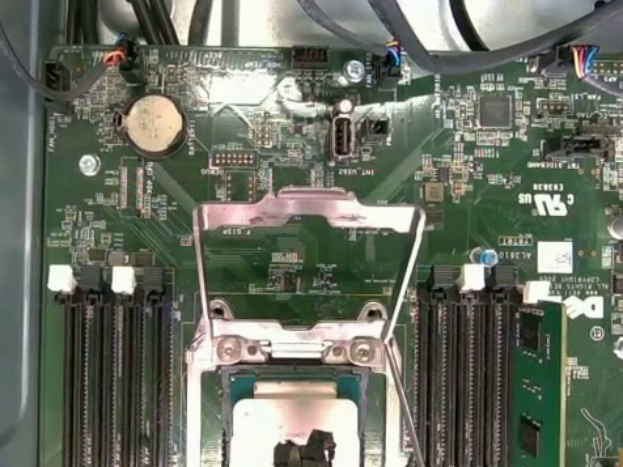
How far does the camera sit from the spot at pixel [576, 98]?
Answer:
Around 20.0 cm.
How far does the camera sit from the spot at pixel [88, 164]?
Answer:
Around 18.0 cm.
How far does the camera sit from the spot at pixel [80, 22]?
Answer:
Around 19.8 cm.
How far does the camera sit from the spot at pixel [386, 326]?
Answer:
Around 18.3 cm.
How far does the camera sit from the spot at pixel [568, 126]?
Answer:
Around 19.9 cm.
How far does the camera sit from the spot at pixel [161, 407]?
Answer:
Around 17.8 cm.
